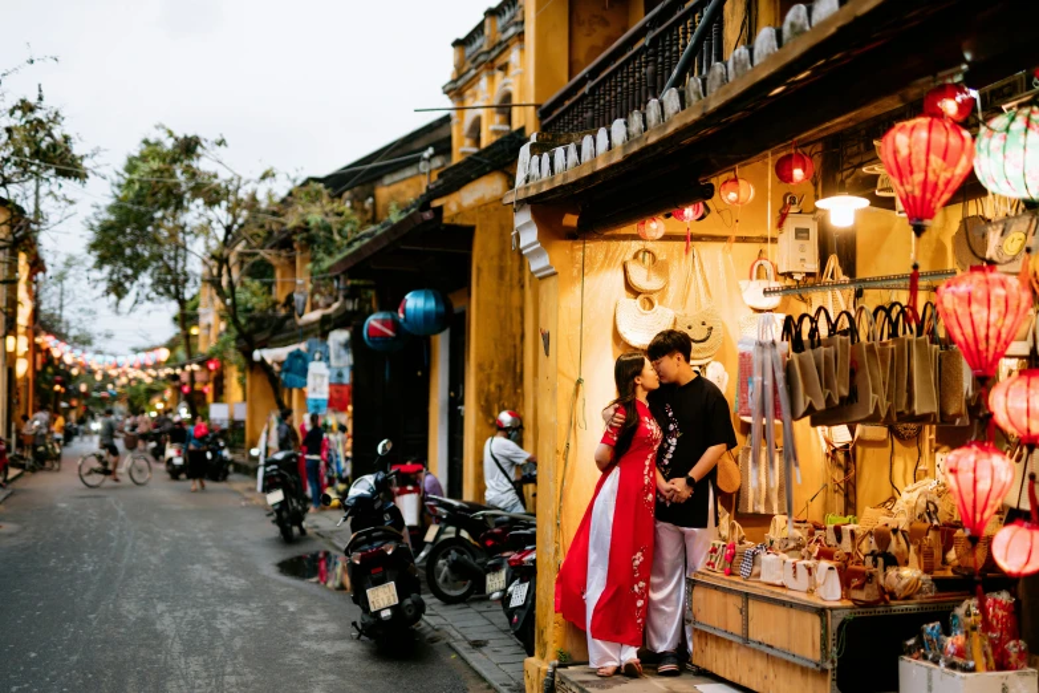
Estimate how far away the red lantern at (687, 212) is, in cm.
724.6
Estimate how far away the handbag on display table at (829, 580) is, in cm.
566.4
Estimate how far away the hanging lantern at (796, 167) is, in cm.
703.1
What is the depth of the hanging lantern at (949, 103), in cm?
452.3
